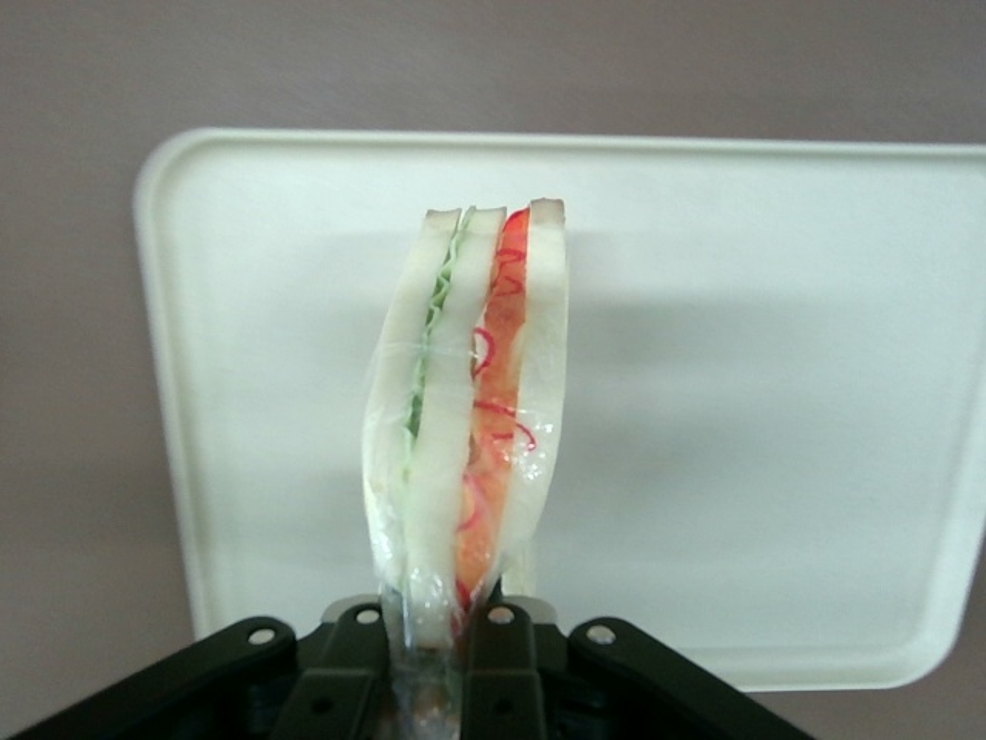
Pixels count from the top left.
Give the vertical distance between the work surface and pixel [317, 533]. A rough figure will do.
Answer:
0 centimetres.
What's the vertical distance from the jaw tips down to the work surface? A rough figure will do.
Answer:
11 centimetres.
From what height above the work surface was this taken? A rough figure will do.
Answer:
26 centimetres.
